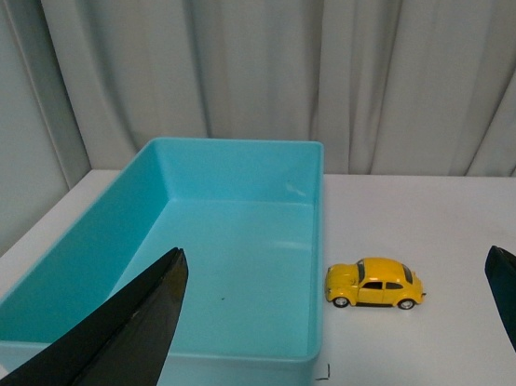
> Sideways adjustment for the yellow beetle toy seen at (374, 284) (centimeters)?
right 7.0 centimeters
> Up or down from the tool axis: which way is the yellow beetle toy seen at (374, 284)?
down
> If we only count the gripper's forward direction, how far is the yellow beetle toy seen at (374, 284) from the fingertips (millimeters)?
roughly 194 millimeters
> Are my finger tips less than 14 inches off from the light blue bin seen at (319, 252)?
yes
